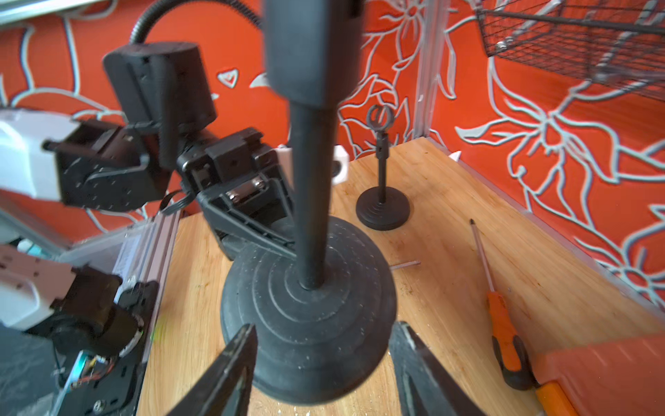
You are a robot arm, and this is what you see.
From the end effector fingertips to the orange-handled screwdriver at pixel [501, 325] it is 13.1 in.
